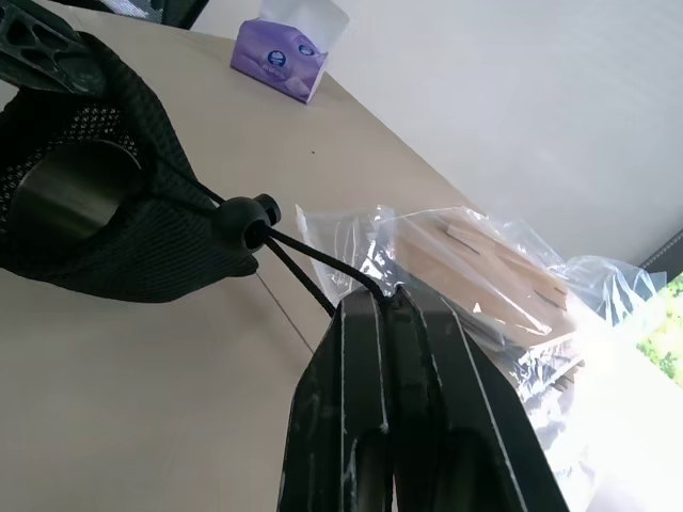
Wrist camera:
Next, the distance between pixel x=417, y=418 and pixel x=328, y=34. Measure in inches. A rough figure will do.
27 inches.
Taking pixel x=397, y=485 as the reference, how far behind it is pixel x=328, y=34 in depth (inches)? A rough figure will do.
22 inches.
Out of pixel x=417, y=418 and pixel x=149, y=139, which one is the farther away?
Pixel x=149, y=139.
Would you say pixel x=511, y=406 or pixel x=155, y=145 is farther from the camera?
Pixel x=155, y=145.
